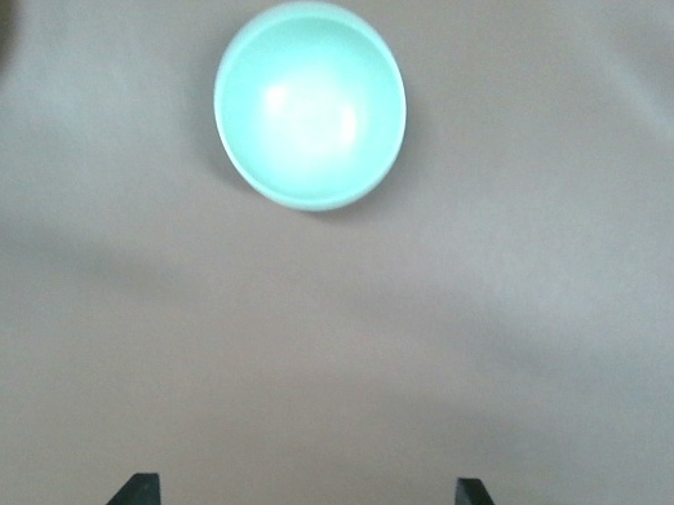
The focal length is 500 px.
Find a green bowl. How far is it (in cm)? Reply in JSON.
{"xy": [311, 110], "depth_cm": 39.7}
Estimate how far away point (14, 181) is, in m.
0.394
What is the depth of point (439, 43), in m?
0.403
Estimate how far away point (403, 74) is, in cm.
40.5
